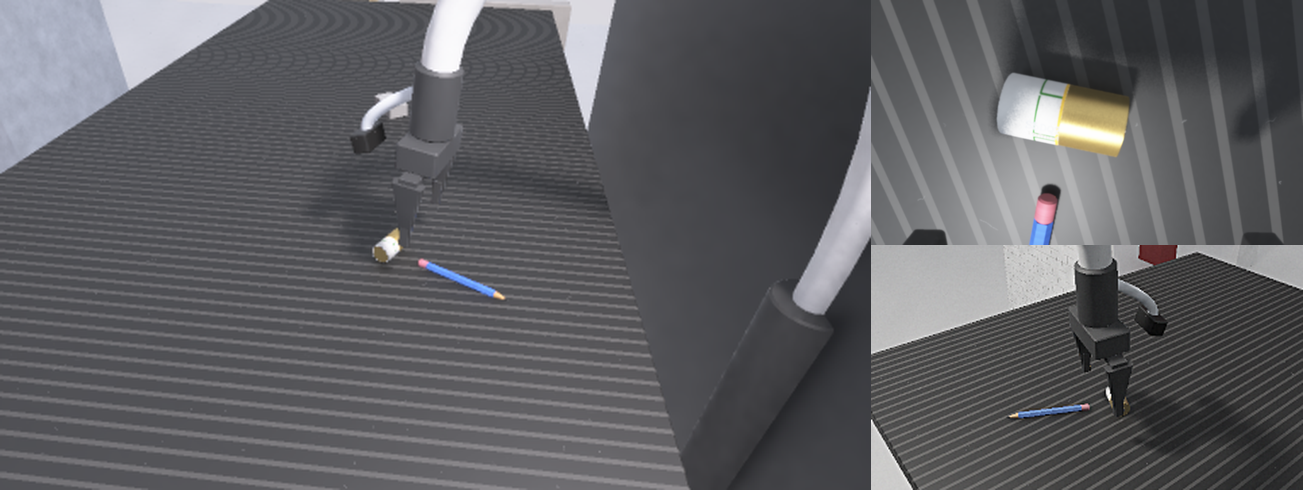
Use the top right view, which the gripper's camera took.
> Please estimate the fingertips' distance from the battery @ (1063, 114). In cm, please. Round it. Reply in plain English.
From the end effector fingertips to the battery @ (1063, 114) it is 5 cm.
